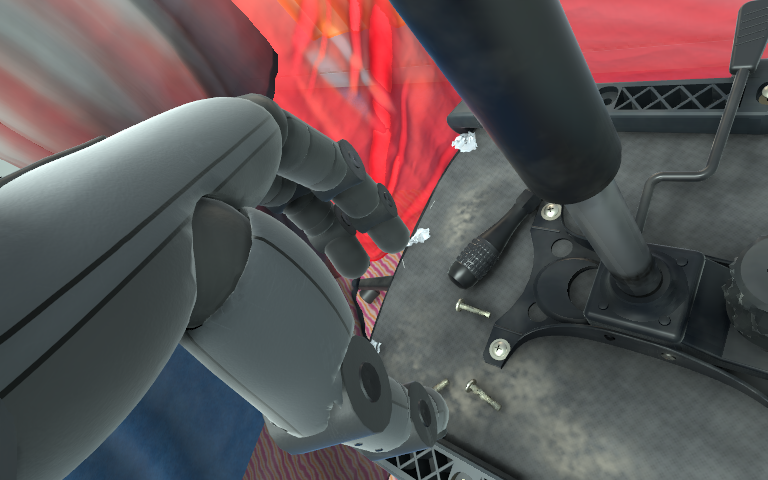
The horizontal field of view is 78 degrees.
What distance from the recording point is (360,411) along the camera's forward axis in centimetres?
10.2

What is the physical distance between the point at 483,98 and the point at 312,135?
2.30 inches

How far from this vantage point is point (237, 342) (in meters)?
0.086

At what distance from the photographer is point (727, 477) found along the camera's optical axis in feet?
0.925

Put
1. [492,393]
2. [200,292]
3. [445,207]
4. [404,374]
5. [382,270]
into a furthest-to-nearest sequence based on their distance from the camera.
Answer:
[382,270], [445,207], [404,374], [492,393], [200,292]

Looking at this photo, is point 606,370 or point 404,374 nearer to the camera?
point 606,370

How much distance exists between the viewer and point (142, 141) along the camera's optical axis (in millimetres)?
86

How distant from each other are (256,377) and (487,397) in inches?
12.46

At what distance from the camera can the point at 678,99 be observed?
0.391m

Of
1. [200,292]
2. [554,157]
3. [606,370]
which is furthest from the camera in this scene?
[606,370]

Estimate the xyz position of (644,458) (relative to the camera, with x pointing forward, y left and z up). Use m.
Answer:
(0.307, -0.167, -0.140)

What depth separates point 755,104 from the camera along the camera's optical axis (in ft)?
1.123

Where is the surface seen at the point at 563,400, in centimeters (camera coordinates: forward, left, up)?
(34.9, -13.1, -11.7)

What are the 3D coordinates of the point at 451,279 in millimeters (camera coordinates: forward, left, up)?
(419, -59, -35)

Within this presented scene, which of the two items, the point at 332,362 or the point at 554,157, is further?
the point at 554,157

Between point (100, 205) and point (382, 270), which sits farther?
point (382, 270)

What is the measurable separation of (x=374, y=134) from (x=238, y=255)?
0.947m

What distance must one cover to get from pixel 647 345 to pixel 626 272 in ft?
0.231

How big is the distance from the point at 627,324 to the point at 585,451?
9.6cm

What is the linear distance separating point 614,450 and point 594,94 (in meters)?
0.254

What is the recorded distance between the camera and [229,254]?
0.274 ft

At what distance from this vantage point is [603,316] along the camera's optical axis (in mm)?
312

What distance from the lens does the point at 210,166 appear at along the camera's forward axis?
9.1 cm
